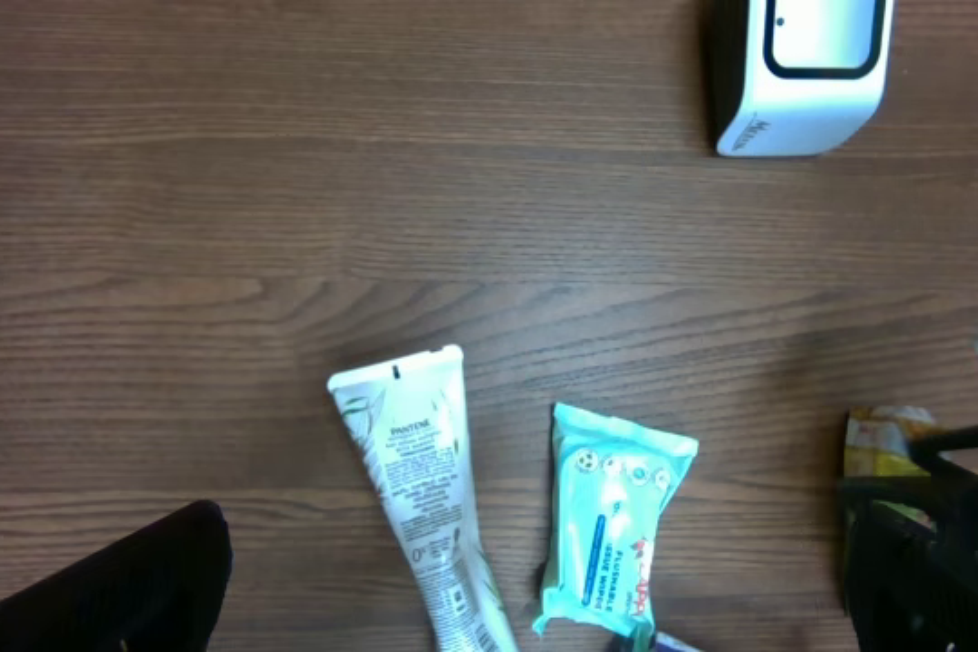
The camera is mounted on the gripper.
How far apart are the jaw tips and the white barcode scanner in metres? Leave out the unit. 0.346
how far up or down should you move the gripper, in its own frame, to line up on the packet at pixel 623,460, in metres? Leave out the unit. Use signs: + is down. 0.147
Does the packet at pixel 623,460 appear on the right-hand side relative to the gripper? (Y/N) Y
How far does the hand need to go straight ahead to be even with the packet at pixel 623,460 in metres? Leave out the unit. 0.202
